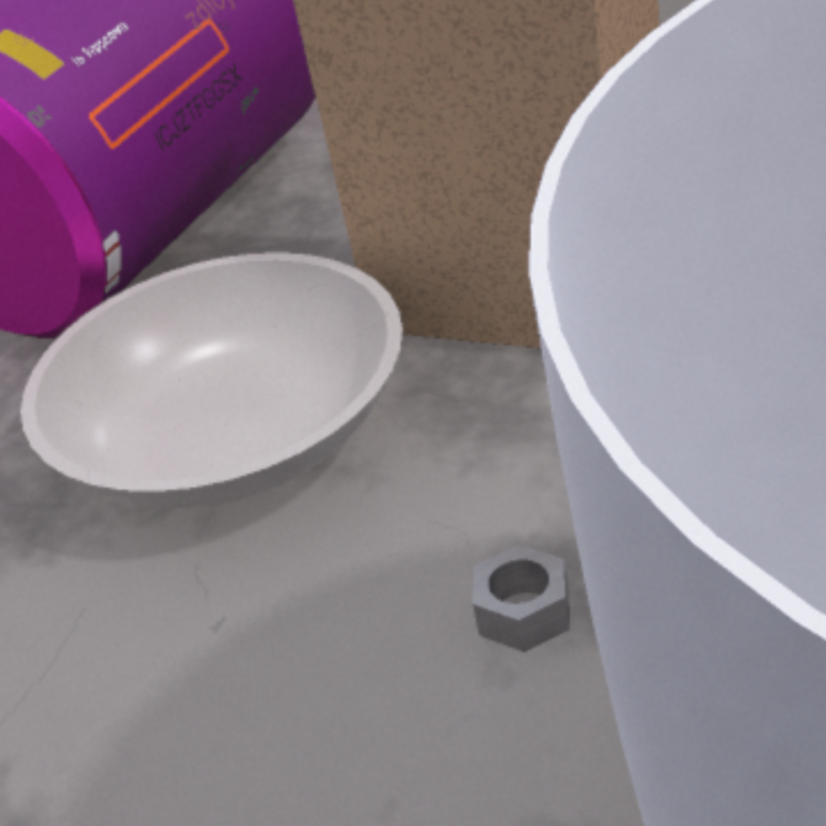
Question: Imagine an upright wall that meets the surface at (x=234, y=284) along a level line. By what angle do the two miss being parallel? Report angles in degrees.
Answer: Approx. 31°

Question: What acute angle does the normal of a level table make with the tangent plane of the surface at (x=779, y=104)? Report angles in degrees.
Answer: Approx. 2°

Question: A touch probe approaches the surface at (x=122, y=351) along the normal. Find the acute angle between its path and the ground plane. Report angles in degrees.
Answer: Approx. 40°

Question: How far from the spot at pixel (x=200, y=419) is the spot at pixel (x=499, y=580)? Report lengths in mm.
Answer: Approx. 88 mm

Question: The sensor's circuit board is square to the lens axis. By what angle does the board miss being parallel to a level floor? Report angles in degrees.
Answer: Approx. 53°

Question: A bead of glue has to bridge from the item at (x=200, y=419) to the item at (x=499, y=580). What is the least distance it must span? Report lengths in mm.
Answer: Approx. 40 mm

